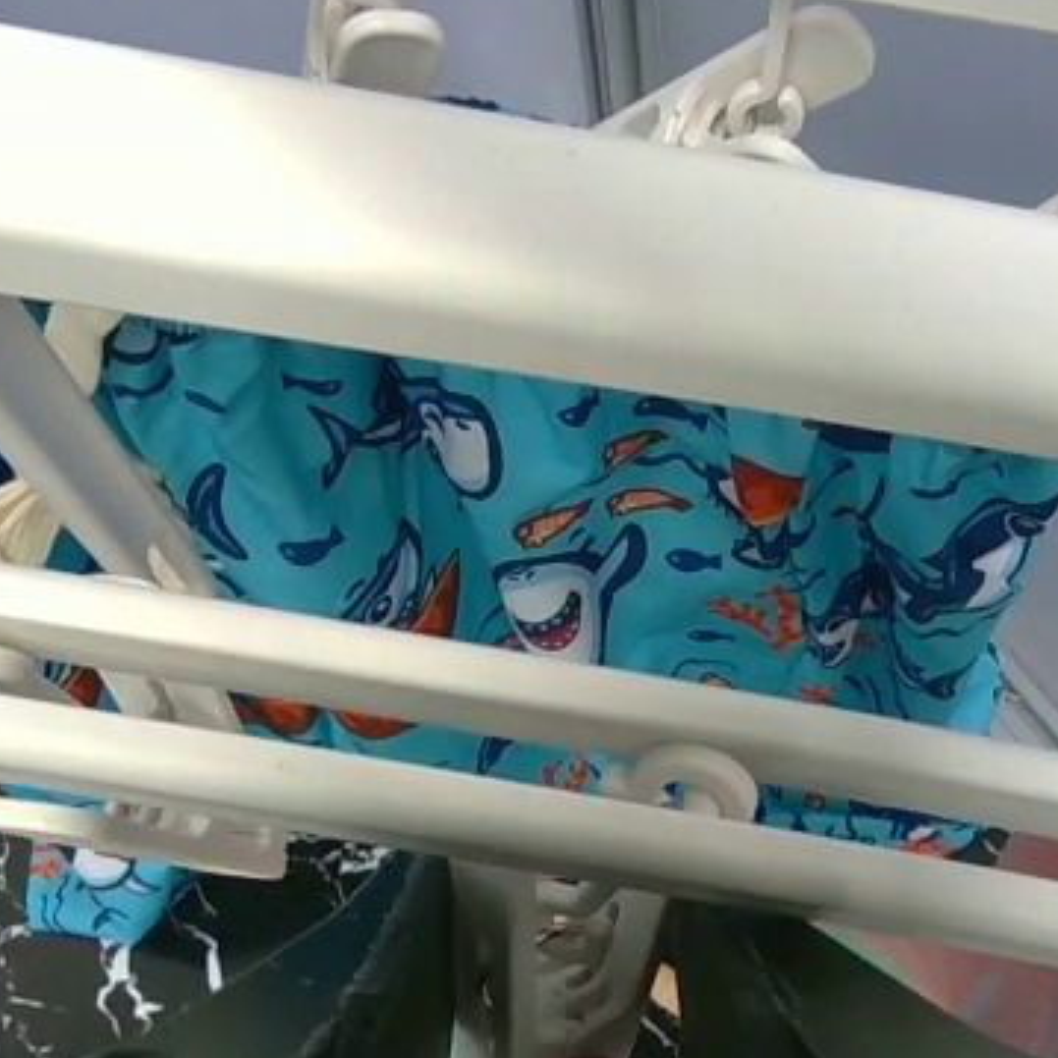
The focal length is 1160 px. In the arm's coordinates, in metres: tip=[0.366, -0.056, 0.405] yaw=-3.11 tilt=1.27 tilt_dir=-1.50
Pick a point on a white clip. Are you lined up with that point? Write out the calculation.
White clip: pixel (543, 1000)
Where the gripper would land if lowered straight down: (563, 852)
Offset right in the picture ~ -0.002 m
Offset up in the picture ~ -0.020 m
Picture right, in the arm's axes = (cos(yaw), sin(yaw)) = (cos(-3.11), sin(-3.11)) = (-1.000, -0.032)
Picture up, in the arm's axes = (-sin(yaw), cos(yaw)) = (0.032, -1.000)
Move = offset right * picture right + offset up * picture up = -0.002 * (-1.000, -0.032) + (-0.020) * (0.032, -1.000) = (0.001, 0.020) m
Goal = tip + move = (0.366, -0.056) + (0.001, 0.020) = (0.367, -0.036) m
Distance to move = sqrt(0.001**2 + 0.020**2) = 0.02002 m
Lined up (within 0.02 m)? 0.02002 >= 0.02, so no
